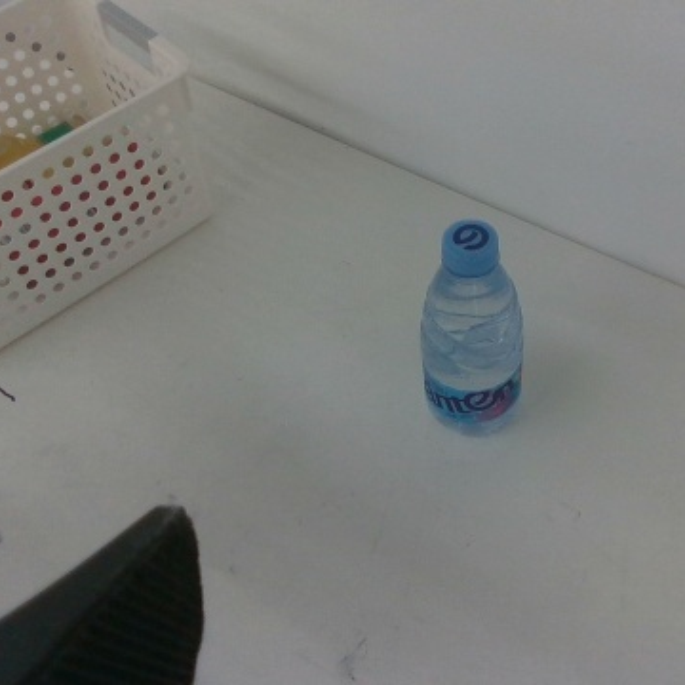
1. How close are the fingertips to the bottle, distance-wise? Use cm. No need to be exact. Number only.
38
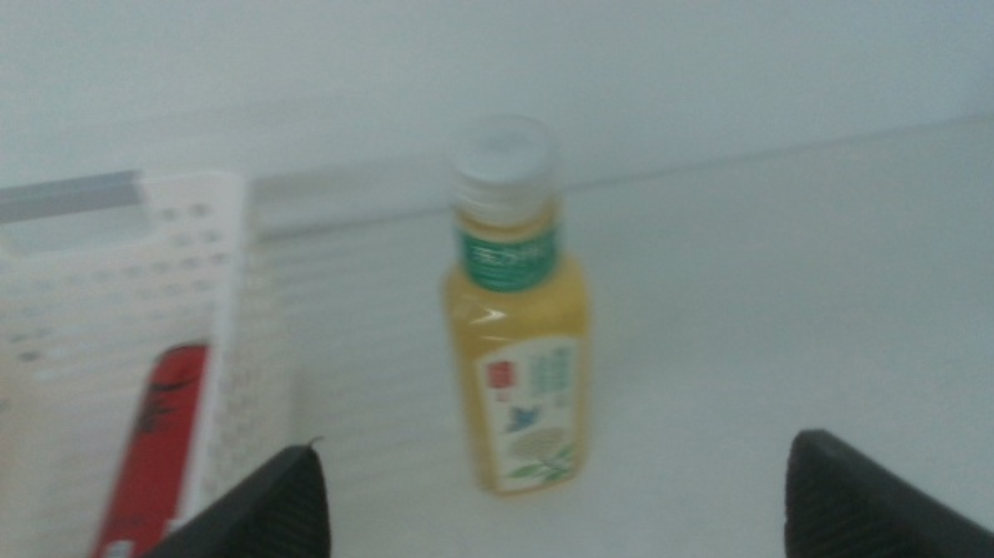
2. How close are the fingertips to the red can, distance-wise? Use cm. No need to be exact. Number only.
31
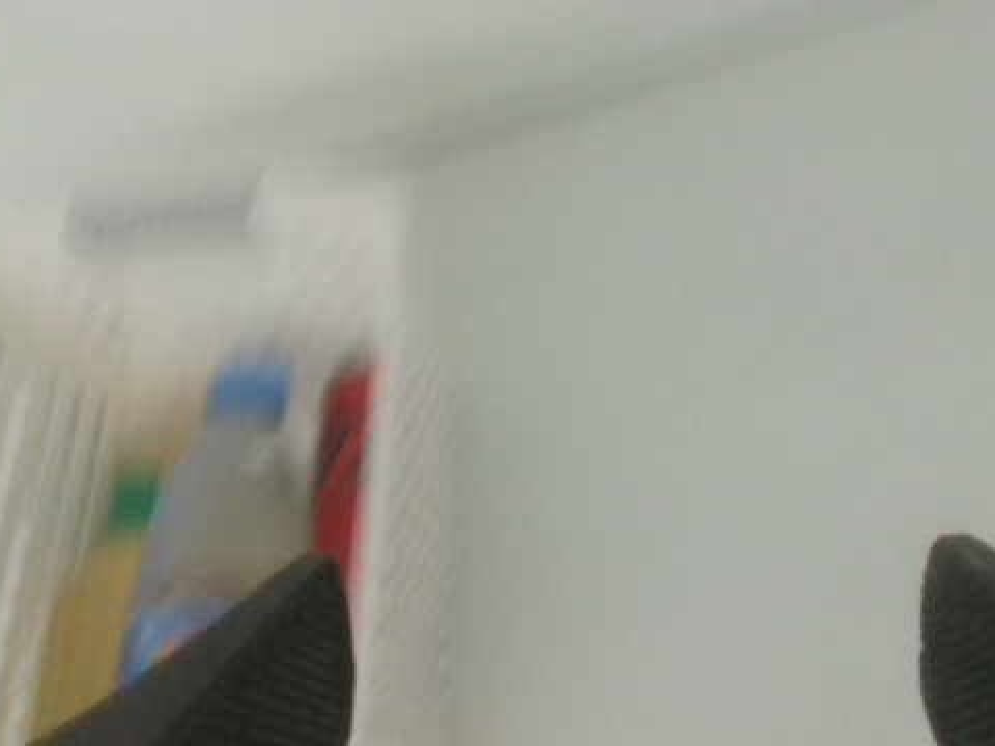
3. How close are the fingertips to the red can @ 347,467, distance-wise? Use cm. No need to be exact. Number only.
33
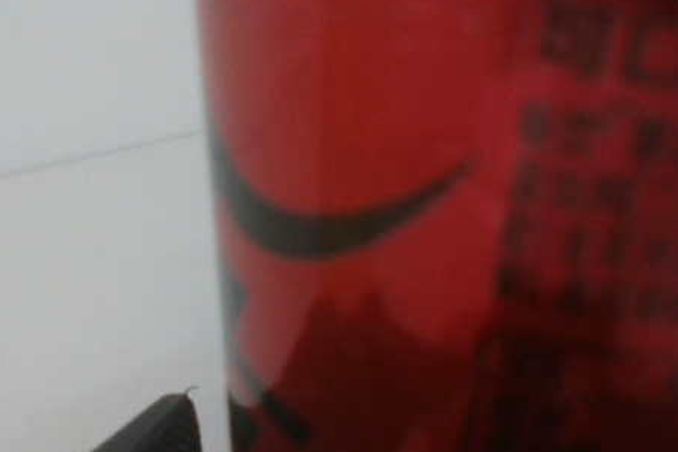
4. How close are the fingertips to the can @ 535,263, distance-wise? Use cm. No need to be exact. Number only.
7
